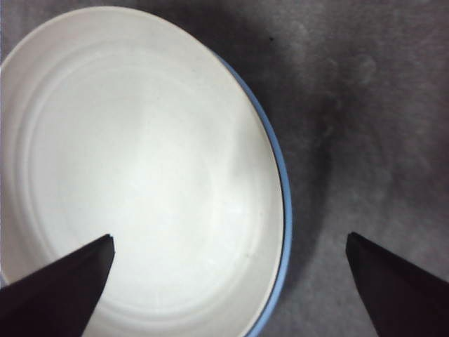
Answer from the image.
[request] To line the hand up with the white plate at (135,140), how far left or right, and how far up or down?
Options: 6.1 centimeters right, then 1.6 centimeters up | 6.1 centimeters left, then 1.6 centimeters up
[reply] 6.1 centimeters left, then 1.6 centimeters up
[request] Forward gap along the gripper's pointing direction between gripper tips and the white plate?
Options: 12.9 centimeters | 6.1 centimeters | 4.2 centimeters | 8.9 centimeters
[reply] 8.9 centimeters
